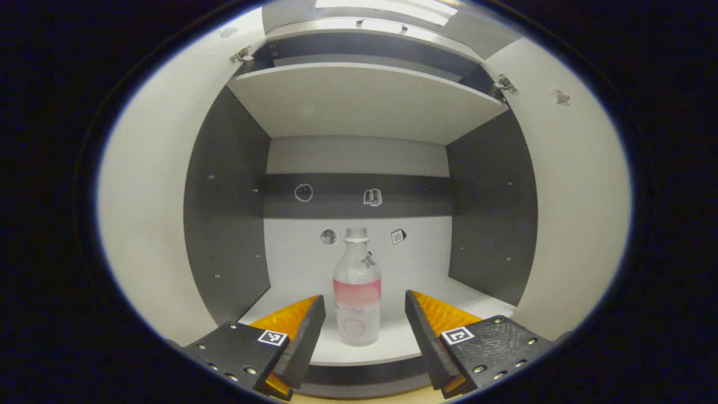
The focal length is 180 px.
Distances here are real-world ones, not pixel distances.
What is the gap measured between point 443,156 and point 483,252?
32.8cm

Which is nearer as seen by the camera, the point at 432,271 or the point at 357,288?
the point at 357,288

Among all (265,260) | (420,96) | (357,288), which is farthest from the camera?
(265,260)

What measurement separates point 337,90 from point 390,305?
0.511 m

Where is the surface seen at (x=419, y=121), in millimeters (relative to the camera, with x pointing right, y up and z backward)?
(142, 222, -363)

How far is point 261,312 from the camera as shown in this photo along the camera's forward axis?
0.267 m

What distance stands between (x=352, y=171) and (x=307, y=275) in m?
0.322

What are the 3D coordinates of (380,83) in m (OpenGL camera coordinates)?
(0.035, 0.234, -0.240)

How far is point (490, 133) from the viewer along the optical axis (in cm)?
29.3

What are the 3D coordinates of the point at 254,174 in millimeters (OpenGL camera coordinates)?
(-235, 78, -348)

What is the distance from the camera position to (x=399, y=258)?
447 mm

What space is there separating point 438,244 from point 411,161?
0.914 ft

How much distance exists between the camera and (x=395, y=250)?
1.464ft

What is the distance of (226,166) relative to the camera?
234 millimetres

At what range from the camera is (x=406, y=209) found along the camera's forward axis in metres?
0.452

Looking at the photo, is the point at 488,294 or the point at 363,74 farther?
the point at 488,294

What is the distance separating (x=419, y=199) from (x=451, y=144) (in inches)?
8.73

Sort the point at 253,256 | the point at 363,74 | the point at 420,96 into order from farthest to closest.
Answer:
1. the point at 253,256
2. the point at 420,96
3. the point at 363,74

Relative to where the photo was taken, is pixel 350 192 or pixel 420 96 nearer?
pixel 420 96

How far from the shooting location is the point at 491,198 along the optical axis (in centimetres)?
31.8

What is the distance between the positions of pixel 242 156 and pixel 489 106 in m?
0.513

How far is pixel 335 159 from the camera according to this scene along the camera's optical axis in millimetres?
434

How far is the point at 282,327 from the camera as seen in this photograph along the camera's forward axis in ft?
0.293
